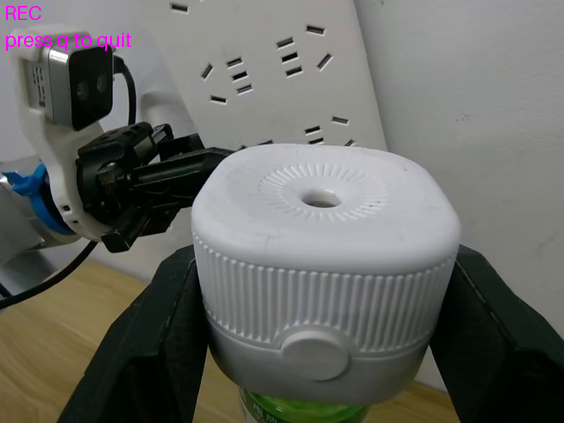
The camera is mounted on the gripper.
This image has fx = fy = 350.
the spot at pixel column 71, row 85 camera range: 158 mm
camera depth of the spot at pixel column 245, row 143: 218 mm
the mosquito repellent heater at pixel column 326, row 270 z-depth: 60 mm
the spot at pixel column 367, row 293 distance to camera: 62 mm
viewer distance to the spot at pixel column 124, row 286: 498 mm
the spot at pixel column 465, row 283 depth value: 71 mm
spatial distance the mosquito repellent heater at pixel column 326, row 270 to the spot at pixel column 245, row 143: 169 mm
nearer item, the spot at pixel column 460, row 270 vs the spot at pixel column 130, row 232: the spot at pixel column 460, row 270
